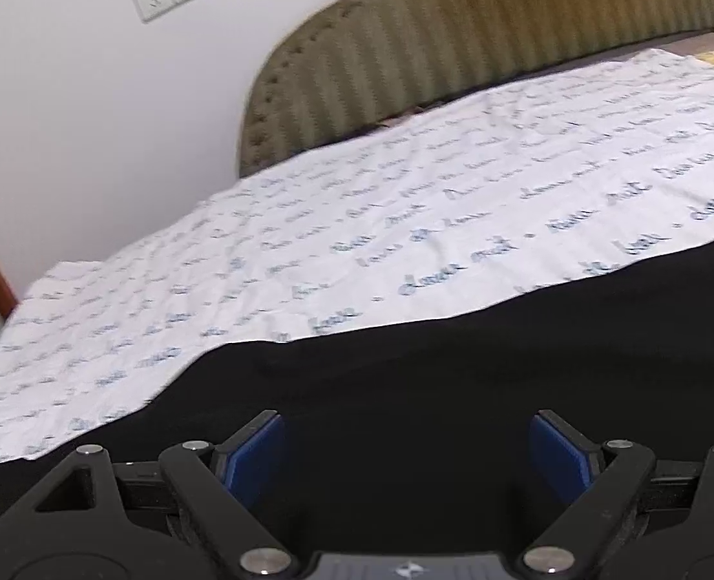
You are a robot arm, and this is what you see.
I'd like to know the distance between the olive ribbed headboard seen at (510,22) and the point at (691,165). approximately 96.1 cm
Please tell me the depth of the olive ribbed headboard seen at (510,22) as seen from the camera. approximately 109.2 cm
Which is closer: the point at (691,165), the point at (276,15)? the point at (691,165)
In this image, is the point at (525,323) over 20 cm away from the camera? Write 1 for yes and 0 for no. 1
